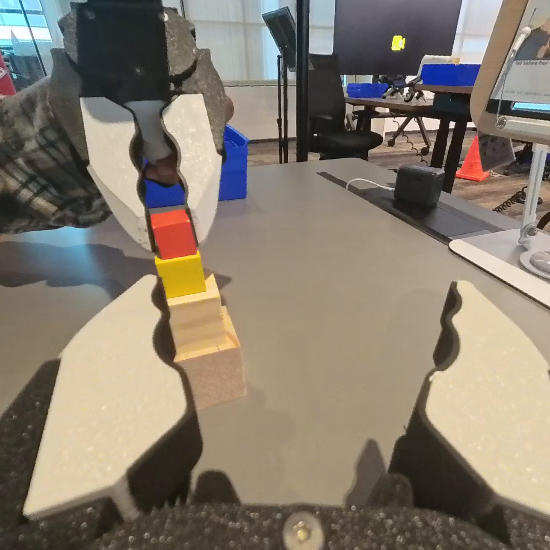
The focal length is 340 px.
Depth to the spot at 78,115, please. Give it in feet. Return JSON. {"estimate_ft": 0.7}
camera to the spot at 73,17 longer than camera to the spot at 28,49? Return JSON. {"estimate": false}
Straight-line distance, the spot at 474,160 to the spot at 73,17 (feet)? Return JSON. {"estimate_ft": 13.3}
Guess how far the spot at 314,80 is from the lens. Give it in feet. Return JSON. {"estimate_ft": 9.0}
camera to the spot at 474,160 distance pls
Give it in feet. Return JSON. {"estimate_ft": 11.4}
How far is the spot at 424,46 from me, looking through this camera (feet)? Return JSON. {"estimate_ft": 13.7}
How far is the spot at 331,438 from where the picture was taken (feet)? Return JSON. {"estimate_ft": 0.7}
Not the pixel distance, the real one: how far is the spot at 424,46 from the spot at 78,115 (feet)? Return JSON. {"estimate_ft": 16.9}
